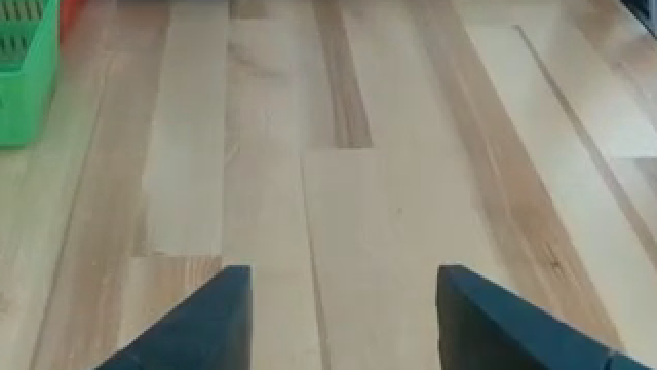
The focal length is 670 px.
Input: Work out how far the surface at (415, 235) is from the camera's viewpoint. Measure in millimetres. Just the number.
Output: 342
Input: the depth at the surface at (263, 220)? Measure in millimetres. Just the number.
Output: 345
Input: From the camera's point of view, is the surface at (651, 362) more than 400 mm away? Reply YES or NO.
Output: NO.
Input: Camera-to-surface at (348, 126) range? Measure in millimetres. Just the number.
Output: 408
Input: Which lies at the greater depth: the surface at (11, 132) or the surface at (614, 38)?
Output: surface at (614, 38)
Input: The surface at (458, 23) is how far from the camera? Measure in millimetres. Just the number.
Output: 509
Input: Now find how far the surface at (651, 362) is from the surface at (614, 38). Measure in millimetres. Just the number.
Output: 289
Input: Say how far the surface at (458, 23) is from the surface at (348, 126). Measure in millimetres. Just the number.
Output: 160
